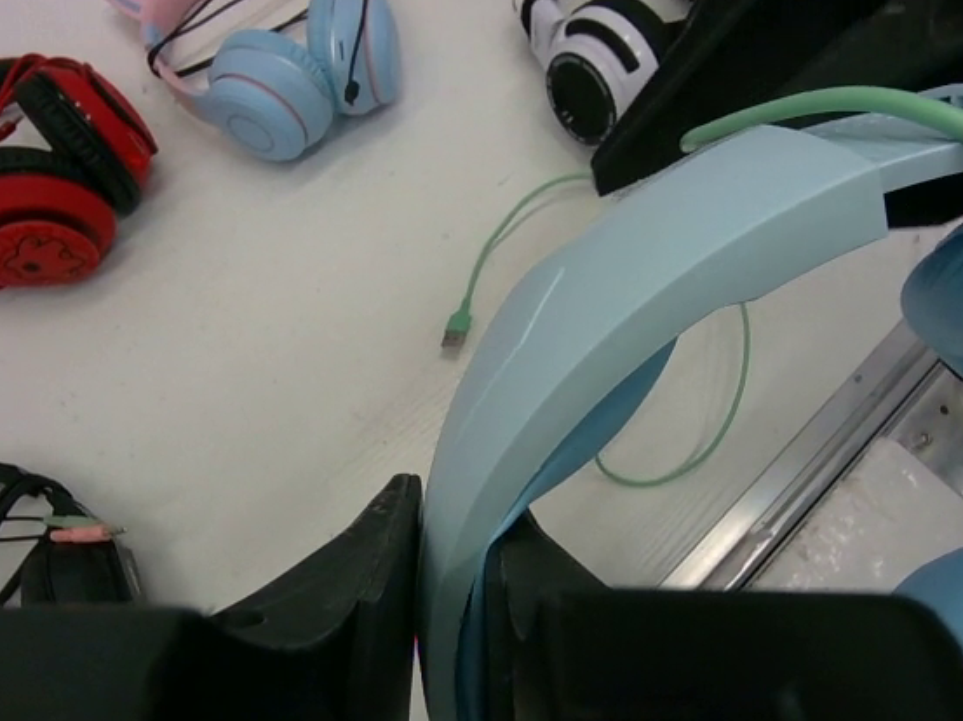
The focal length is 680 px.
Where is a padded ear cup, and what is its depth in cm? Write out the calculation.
Pixel: (270, 101)
Endpoints: (235, 138), (304, 48)
Apparent size = √((304 - 235)² + (138 - 48)²) = 113 px
True size ≈ 7.5 cm
Depth = focal length × true size / apparent size = 680 × 7.5 / 113 = 45.1 cm
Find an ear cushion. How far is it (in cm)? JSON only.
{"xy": [42, 100], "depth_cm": 39.8}
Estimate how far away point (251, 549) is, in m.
0.413
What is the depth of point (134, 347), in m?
0.445
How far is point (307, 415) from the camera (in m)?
0.438
